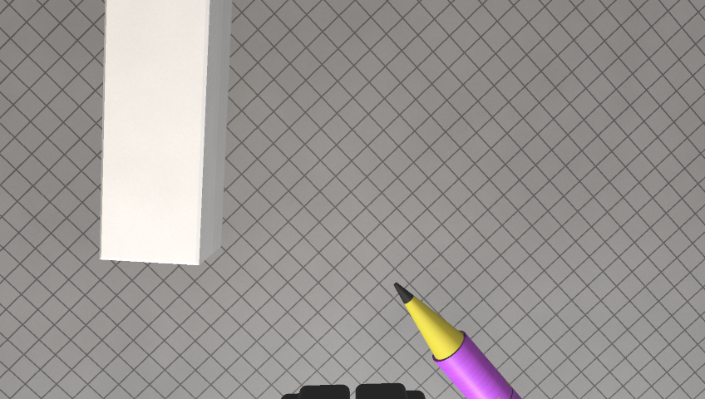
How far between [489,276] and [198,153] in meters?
0.131

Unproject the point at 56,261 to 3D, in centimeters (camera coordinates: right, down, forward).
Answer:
(-12.4, 2.6, 20.9)

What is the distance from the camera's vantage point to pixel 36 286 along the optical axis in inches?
8.26

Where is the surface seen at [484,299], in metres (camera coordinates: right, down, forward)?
(0.058, 0.044, 0.218)

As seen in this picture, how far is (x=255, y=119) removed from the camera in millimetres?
207

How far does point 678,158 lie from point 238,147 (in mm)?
189

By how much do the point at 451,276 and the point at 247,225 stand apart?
0.091 metres

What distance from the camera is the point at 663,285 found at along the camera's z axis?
22.1 cm

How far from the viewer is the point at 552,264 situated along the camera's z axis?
0.714 feet

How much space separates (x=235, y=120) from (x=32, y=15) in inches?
3.53

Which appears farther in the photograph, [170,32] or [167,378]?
[167,378]

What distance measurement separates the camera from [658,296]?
8.70 inches

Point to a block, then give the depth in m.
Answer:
(164, 129), 0.169 m

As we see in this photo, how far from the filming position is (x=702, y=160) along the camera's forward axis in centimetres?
21.6

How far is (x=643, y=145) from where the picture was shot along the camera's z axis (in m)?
0.214

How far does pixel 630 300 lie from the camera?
221 millimetres

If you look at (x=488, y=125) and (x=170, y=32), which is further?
(x=488, y=125)
